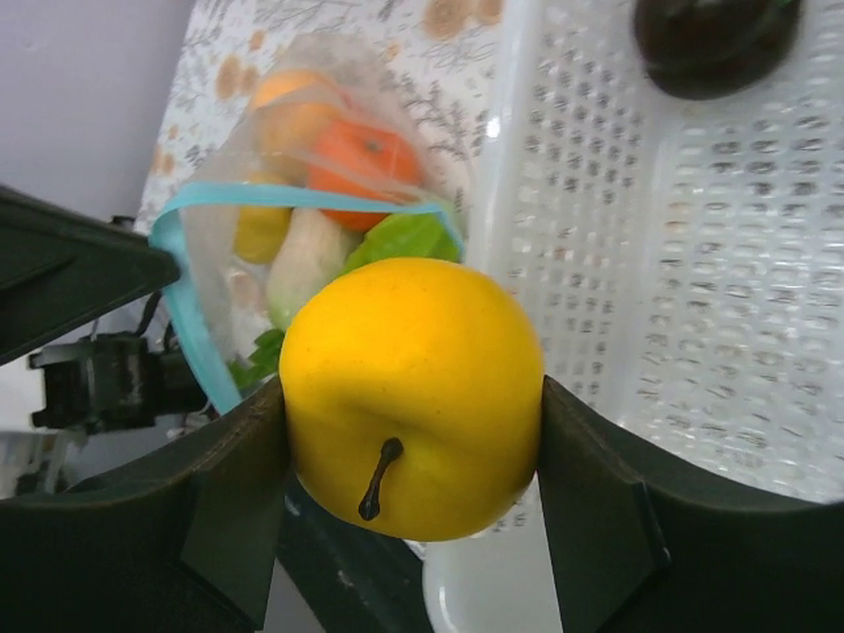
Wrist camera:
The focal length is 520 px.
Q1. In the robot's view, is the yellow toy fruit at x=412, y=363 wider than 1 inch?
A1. Yes

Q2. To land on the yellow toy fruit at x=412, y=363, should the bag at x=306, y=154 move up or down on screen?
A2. Down

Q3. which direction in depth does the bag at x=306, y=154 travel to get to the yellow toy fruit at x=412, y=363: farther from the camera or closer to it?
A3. Closer

